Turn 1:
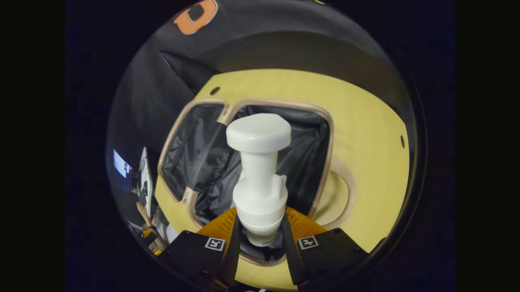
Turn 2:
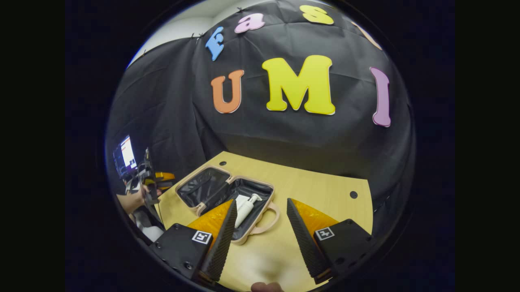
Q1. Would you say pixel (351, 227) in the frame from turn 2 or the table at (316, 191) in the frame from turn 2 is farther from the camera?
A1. the table at (316, 191) in the frame from turn 2

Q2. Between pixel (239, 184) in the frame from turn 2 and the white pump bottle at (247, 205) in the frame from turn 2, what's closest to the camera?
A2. the white pump bottle at (247, 205) in the frame from turn 2

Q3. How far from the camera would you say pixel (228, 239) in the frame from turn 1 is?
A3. 82 millimetres

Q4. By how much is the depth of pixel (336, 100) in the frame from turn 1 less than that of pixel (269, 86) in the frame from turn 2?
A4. 338 millimetres

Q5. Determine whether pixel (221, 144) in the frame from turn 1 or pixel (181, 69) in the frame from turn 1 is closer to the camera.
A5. pixel (221, 144) in the frame from turn 1

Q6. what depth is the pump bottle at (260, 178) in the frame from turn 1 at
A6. 80 millimetres

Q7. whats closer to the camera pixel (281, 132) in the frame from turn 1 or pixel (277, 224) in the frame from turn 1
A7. pixel (281, 132) in the frame from turn 1

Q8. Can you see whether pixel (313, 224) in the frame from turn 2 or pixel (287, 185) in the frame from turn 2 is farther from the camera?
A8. pixel (287, 185) in the frame from turn 2

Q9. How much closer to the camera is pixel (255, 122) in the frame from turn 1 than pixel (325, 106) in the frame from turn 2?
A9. 475 millimetres

